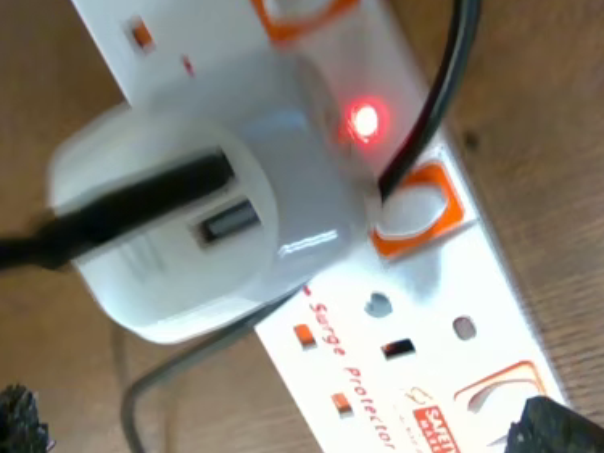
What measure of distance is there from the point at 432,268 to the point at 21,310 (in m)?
0.167

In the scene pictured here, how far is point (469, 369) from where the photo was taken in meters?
0.129

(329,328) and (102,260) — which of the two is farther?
(329,328)

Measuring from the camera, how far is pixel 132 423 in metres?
0.207

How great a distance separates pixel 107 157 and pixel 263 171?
0.033 metres

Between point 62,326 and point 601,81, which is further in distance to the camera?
point 62,326

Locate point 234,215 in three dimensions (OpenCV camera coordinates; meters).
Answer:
(-0.012, -0.002, 0.094)

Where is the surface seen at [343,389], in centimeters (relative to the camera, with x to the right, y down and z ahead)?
(1.1, 4.4, 14.1)

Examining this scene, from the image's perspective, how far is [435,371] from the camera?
0.131m

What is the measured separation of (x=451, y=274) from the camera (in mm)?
124

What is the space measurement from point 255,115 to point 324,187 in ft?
0.056

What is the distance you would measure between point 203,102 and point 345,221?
33mm

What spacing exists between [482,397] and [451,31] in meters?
0.087

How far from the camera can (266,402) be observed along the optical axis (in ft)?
0.602

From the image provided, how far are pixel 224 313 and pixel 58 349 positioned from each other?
0.439 feet

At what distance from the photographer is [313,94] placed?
3.64 inches

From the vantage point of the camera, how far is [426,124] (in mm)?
102

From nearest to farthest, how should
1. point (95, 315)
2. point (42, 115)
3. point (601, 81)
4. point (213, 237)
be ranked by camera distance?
point (213, 237), point (601, 81), point (42, 115), point (95, 315)

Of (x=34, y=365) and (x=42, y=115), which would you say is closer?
(x=42, y=115)

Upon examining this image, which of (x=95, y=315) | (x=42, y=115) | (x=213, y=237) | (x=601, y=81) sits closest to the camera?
(x=213, y=237)

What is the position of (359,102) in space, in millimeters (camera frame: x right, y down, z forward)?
(13, -28, 117)

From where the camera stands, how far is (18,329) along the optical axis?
21.0 cm

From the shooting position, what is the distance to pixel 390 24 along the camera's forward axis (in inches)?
4.53
